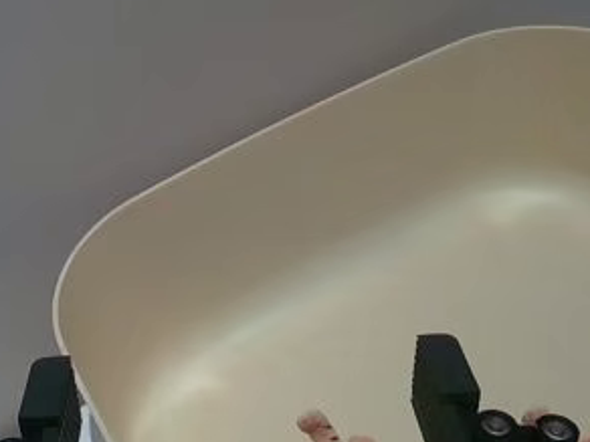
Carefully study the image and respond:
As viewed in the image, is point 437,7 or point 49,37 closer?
point 49,37

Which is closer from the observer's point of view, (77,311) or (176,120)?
(77,311)

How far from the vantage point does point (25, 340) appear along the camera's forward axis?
0.269 meters

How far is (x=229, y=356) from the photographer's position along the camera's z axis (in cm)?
29.3

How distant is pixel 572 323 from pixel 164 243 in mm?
161

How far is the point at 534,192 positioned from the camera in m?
0.364

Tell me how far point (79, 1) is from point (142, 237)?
0.251 ft

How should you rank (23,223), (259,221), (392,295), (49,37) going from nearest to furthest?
1. (49,37)
2. (23,223)
3. (259,221)
4. (392,295)

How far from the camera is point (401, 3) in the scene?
11.82 inches

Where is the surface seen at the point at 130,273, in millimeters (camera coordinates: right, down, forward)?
(-53, 17, 253)

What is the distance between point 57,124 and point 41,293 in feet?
0.213

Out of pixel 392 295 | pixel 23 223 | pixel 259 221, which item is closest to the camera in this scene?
pixel 23 223

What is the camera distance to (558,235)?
34.8 centimetres

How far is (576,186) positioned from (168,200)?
195 mm

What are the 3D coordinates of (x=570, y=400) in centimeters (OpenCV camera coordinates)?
(9.6, 6.3, 29.0)

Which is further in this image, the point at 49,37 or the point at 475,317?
the point at 475,317

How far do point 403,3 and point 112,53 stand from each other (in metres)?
0.121

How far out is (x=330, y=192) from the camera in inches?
11.95

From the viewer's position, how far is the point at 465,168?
1.145ft

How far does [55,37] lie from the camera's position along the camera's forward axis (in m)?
0.214

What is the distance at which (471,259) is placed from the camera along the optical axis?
1.102 feet

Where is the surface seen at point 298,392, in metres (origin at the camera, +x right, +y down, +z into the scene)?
(0.001, 0.061, 0.286)

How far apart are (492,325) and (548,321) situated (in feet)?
0.073
